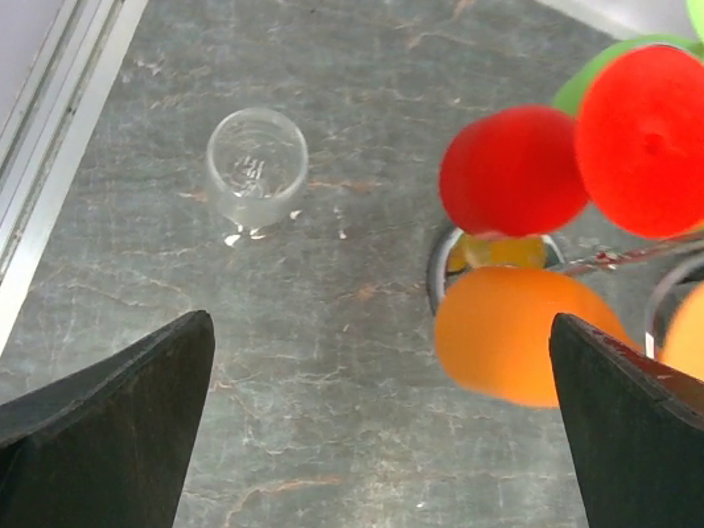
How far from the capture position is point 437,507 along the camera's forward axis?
523mm

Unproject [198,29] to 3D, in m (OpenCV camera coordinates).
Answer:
(-0.139, -0.215, 0.528)

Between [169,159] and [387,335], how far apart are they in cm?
25.0

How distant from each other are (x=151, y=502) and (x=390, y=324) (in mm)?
428

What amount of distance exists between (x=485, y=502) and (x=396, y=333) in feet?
0.592

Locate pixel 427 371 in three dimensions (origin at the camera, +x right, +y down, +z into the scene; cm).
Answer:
(7.2, 10.1, 53.6)

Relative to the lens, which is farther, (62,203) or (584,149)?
(62,203)

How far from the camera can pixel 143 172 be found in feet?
1.653

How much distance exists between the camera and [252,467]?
0.494 metres

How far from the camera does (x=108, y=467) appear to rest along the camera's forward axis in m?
0.095

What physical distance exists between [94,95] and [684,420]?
529mm

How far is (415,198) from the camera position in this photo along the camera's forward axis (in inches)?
21.77

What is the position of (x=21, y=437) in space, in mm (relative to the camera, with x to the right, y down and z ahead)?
(-42, 22, 76)

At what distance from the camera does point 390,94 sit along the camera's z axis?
0.560 m

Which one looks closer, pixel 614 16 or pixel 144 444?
pixel 144 444

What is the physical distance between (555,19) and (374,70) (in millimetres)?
225

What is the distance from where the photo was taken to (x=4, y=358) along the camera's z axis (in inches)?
18.37

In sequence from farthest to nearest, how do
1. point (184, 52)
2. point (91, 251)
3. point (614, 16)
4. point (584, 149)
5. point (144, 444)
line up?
1. point (614, 16)
2. point (184, 52)
3. point (91, 251)
4. point (584, 149)
5. point (144, 444)

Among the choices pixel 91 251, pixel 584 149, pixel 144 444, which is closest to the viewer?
pixel 144 444

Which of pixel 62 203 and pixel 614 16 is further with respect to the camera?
pixel 614 16

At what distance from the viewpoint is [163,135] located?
1.674 ft

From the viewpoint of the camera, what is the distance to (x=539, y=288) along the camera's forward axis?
30.1cm

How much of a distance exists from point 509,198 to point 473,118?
0.296 meters
